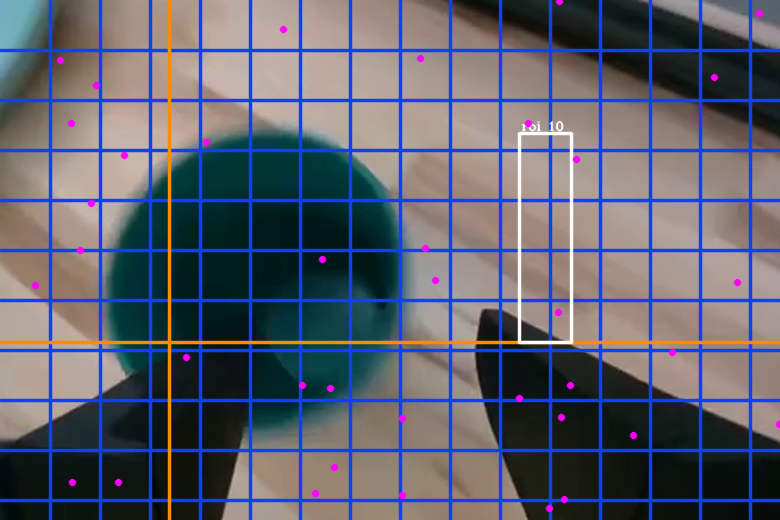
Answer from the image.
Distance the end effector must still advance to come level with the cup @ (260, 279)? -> ~10.3 centimeters.
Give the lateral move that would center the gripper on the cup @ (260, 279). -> Left by 3.3 centimeters.
